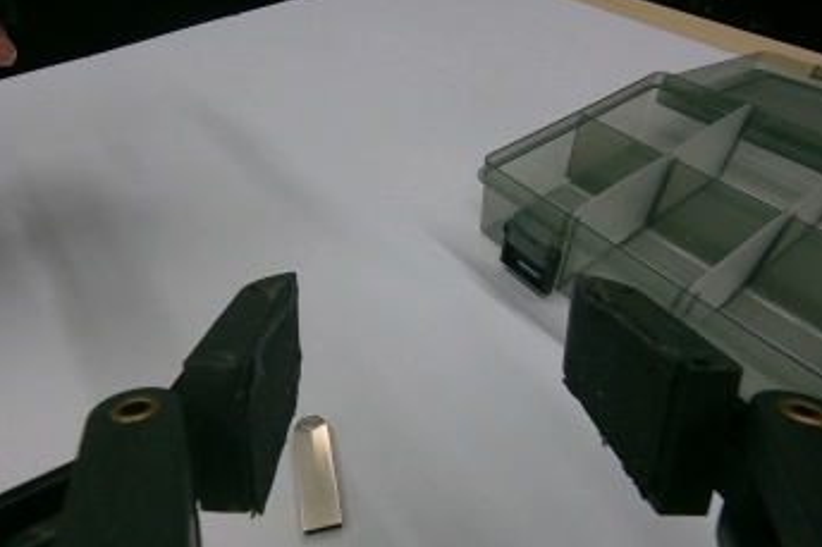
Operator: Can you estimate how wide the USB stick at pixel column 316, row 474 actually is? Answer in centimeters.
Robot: 1.4 cm.
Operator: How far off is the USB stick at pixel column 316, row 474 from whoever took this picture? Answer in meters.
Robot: 0.173 m.
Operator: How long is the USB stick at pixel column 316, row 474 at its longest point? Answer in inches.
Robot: 1.5 in.
